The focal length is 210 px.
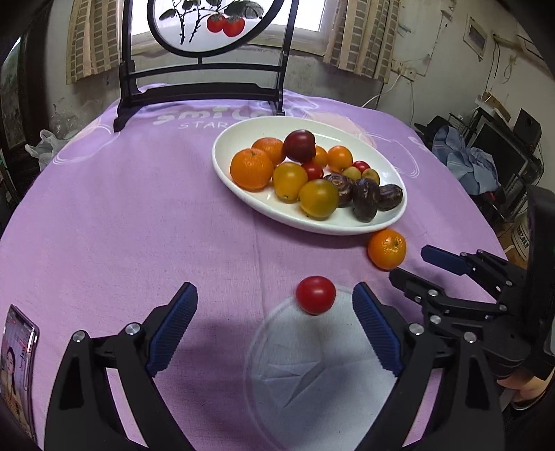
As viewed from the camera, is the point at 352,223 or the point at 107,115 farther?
the point at 107,115

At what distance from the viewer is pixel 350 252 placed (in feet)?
0.678

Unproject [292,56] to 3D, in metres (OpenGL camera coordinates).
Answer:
(0.087, 0.824, -0.777)

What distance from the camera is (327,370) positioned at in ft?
0.432

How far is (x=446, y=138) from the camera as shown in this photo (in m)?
0.796

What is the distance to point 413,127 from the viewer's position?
1.060 metres

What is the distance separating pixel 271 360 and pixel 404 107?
1419 mm

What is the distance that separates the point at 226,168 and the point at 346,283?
175mm

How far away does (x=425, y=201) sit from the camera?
0.955 ft

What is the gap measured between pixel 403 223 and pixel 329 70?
98.8cm

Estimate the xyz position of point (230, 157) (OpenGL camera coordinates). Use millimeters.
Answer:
(-56, 90, -255)

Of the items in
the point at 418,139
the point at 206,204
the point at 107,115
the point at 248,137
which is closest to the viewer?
the point at 206,204

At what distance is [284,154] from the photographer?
235 mm

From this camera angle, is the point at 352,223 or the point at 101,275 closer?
the point at 101,275

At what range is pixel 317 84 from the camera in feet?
2.956

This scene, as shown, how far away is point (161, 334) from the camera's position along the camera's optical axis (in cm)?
6.9

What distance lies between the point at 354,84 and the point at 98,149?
1150 millimetres

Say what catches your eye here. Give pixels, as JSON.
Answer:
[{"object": "phone", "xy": [17, 364]}, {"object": "screen", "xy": [205, 31]}]
